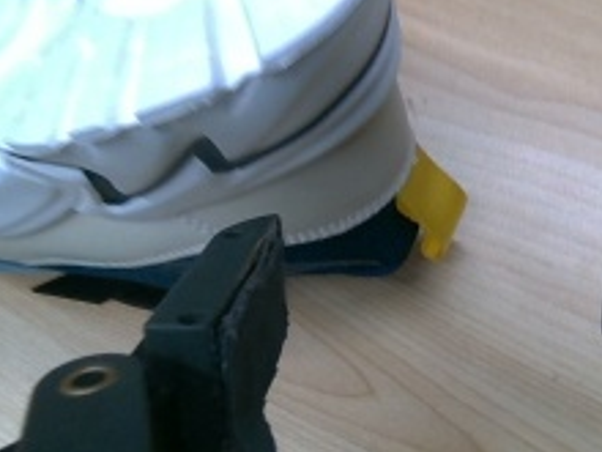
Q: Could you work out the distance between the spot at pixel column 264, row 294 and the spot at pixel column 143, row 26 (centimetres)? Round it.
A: 6 centimetres
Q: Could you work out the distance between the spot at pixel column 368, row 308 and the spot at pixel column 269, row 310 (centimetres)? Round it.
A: 12 centimetres
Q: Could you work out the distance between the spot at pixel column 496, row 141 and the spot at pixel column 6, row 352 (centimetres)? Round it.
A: 19 centimetres
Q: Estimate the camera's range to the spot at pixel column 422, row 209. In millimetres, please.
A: 169 millimetres
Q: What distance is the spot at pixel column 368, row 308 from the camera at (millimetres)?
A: 204 millimetres
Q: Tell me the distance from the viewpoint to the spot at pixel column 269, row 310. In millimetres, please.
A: 90 millimetres
